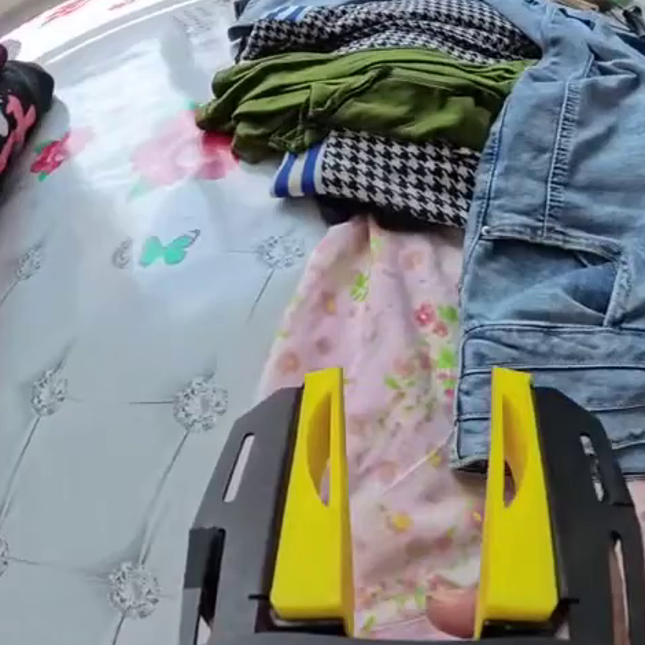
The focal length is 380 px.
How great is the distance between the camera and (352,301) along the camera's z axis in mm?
234

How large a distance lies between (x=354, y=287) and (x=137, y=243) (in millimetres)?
166

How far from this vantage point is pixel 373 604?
0.154m

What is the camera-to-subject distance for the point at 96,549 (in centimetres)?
17.5

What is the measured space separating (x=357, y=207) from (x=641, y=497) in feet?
0.871

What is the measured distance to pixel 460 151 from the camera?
0.238m

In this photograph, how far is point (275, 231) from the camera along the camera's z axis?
0.271 metres

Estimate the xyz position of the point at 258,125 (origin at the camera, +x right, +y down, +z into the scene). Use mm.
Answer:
(-56, -161, 301)

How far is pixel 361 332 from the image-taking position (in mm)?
218

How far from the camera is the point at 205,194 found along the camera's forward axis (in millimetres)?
295

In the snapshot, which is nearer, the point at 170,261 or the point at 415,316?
the point at 415,316

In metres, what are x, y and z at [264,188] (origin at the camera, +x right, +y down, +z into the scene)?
(-0.047, -0.103, 0.293)

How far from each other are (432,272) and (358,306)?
0.052 meters

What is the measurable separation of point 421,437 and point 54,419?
22.6 centimetres

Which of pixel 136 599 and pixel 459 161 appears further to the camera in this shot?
pixel 459 161

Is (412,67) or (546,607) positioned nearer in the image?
(546,607)

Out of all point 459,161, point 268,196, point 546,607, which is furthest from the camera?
point 268,196

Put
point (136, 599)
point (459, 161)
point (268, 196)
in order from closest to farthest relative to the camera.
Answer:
point (136, 599)
point (459, 161)
point (268, 196)

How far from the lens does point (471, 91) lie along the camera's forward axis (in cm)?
24.0

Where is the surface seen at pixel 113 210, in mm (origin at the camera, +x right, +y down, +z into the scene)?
(-174, -95, 296)

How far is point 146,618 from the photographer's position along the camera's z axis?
157 mm

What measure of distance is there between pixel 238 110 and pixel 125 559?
12.95 inches

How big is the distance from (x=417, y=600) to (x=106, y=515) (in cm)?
17.5
